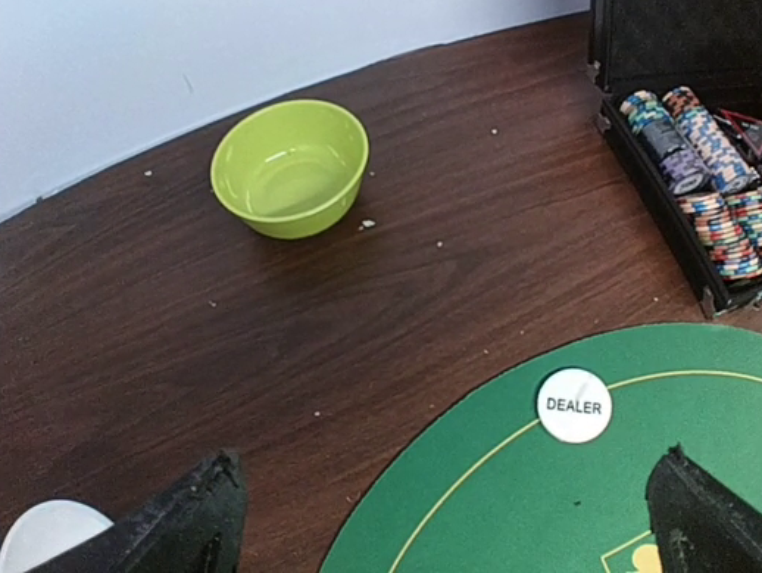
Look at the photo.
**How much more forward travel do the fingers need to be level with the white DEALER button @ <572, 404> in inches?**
6.0

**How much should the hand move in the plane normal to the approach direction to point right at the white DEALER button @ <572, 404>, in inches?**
right: 3.0, then down: 5.0

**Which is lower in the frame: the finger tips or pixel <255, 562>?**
pixel <255, 562>

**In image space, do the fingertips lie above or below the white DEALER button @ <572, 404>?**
below

